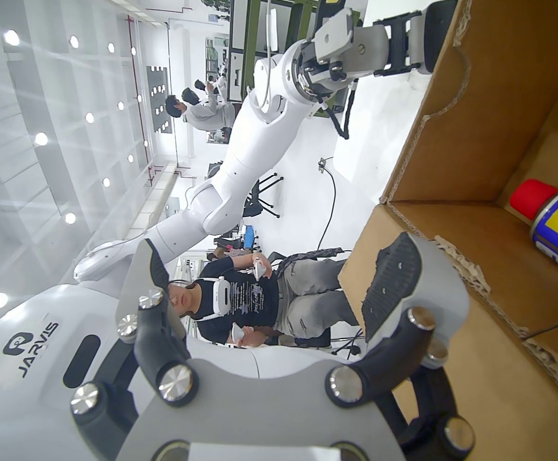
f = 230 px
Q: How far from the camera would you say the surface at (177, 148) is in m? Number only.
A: 5.93
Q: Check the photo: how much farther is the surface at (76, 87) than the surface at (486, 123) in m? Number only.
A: 3.86
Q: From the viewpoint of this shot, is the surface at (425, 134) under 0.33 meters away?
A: Yes
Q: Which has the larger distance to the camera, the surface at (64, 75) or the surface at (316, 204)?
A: surface at (64, 75)
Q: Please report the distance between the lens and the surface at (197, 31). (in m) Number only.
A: 5.04
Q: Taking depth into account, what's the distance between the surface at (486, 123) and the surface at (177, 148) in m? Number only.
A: 6.80
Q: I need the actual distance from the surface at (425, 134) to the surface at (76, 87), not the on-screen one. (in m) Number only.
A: 6.32
